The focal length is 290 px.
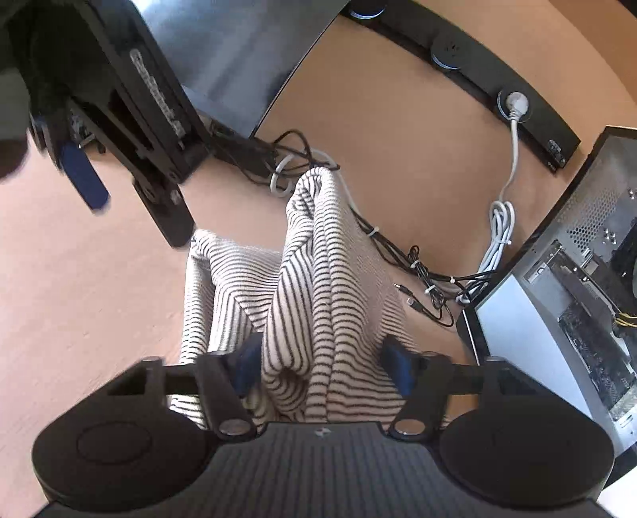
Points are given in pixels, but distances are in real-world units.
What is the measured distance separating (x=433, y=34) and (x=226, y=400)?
489 millimetres

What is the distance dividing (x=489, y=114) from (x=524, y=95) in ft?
0.23

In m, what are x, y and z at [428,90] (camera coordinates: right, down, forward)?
(0.156, -0.280, 0.366)

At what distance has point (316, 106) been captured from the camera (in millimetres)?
406

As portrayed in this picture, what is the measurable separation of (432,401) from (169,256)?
0.727 ft

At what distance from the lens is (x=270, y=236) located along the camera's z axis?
33.2 centimetres

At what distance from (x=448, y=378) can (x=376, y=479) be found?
0.144 feet

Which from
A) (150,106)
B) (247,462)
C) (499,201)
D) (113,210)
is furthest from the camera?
(499,201)

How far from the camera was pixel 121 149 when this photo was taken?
3.29 inches

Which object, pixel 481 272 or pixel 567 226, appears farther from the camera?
pixel 481 272

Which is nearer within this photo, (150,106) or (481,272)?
(150,106)

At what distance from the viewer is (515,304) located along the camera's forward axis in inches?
14.03

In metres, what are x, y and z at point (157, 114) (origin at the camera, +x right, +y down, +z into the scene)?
(-0.054, -0.054, 0.077)

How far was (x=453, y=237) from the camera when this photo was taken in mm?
464

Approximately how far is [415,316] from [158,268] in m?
0.31

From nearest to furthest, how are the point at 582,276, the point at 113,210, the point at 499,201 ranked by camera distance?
the point at 113,210
the point at 582,276
the point at 499,201

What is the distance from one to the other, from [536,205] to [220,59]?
499 millimetres

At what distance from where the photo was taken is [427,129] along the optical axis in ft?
1.30

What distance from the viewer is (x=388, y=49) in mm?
345

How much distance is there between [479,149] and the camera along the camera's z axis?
15.35 inches

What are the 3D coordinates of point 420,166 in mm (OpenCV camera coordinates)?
(148, -173, 425)

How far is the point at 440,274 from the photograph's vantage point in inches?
19.40

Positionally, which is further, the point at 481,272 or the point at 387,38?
the point at 481,272
